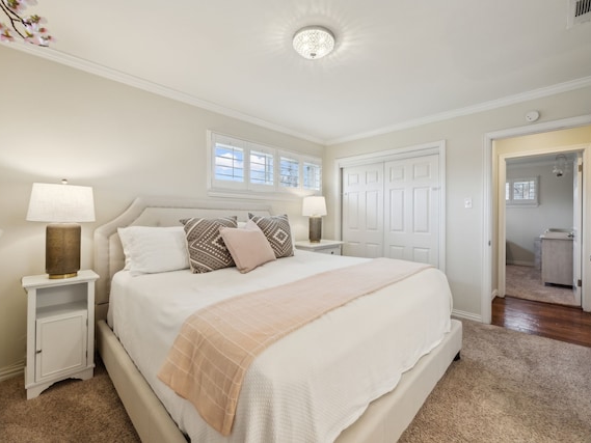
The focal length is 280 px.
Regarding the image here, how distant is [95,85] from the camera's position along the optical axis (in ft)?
7.88

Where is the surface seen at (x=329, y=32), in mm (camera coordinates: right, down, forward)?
(239, -1283, 1860)

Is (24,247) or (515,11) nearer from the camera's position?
(515,11)

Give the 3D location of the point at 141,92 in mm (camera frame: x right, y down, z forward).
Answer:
(-1438, -1212, 2657)

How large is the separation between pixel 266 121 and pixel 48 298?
2.82 m

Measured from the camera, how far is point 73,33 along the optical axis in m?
1.98

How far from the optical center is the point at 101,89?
2433 mm

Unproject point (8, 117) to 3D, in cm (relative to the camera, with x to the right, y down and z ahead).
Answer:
(-205, -74, 206)

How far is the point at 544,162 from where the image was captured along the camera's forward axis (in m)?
5.82

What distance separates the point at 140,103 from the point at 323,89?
174 centimetres

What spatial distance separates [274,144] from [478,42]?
248 cm

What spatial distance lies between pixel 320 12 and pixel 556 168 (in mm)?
5916

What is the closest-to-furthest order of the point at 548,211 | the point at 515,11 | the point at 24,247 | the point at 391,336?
the point at 391,336, the point at 515,11, the point at 24,247, the point at 548,211

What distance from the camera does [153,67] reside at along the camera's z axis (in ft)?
7.87

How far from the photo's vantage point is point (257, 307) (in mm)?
1289

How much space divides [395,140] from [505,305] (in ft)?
8.68

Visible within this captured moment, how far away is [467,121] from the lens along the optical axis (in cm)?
308

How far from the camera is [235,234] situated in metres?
2.26

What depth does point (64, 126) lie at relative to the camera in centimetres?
227

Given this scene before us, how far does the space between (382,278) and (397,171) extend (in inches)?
96.7

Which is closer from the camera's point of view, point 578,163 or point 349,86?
point 349,86

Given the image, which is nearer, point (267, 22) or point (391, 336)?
point (391, 336)

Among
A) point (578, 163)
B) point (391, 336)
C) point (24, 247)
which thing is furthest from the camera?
point (578, 163)
